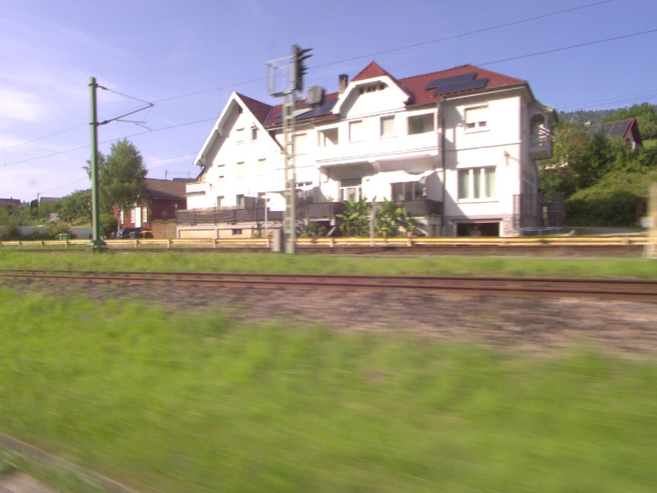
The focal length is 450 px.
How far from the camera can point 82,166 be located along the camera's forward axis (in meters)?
49.2

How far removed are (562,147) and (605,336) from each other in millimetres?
41016

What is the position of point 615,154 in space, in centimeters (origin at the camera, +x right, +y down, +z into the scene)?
(2528, -779, 4103)

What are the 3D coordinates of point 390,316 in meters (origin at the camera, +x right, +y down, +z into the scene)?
(0.79, 0.87, 5.87)

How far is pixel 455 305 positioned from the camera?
6.08m

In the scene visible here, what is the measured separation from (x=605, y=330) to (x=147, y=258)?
1464cm

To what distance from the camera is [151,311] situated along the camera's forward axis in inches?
290

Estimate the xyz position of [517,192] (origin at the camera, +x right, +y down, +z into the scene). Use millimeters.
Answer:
(11043, -3040, 26933)

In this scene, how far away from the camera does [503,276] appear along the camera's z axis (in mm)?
8966

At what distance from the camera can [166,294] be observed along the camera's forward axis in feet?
27.1

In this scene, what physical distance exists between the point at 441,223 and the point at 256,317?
78.9 ft

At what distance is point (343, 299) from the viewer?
6.98 m

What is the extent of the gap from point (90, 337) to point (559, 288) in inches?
292

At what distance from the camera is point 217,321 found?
658 cm

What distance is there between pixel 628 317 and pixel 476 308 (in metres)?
1.59

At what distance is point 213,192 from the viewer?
39896 millimetres

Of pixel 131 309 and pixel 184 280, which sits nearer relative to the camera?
pixel 131 309

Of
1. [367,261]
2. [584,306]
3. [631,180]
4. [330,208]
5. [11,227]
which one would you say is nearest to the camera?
[584,306]

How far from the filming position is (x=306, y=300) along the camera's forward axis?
7040 millimetres

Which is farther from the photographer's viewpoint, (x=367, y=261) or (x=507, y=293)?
(x=367, y=261)

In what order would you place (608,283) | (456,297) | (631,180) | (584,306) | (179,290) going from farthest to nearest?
(631,180), (179,290), (608,283), (456,297), (584,306)

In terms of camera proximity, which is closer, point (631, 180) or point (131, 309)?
point (131, 309)

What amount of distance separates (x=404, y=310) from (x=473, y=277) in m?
2.47
